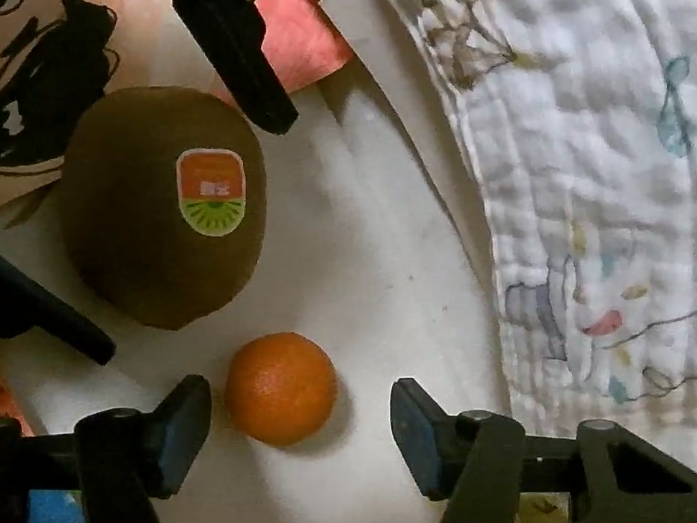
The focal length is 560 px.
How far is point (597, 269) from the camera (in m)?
0.125
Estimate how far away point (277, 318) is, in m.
0.185
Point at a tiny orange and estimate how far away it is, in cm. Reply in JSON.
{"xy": [280, 390], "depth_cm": 15.8}
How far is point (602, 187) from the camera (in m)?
0.117
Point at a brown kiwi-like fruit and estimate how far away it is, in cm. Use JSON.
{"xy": [164, 175], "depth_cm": 12.7}
